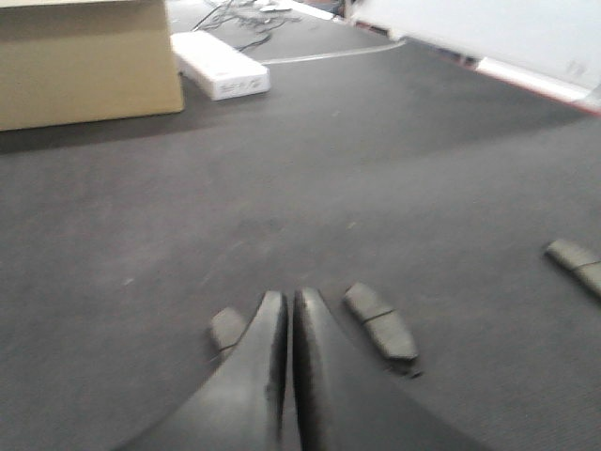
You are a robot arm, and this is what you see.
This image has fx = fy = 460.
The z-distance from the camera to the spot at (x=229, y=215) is 63.5 cm.
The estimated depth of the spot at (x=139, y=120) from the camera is 97.6 cm.
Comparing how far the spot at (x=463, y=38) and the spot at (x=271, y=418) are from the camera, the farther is the spot at (x=463, y=38).
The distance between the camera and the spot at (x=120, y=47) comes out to 91.3 cm.
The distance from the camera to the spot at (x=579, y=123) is 88.2 cm.
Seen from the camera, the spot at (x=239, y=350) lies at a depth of 9.3 cm.
